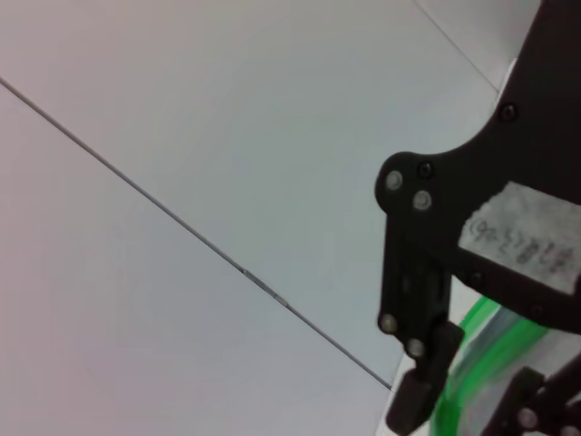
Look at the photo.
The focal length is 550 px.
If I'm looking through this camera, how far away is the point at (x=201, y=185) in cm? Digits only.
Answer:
41.7
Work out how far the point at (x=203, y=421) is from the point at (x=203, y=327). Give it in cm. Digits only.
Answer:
6.2
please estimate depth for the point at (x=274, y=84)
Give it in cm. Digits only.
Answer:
46.9
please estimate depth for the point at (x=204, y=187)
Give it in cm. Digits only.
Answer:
41.8
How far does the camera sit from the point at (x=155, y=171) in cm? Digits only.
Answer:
40.2
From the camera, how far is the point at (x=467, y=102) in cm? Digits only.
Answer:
59.5
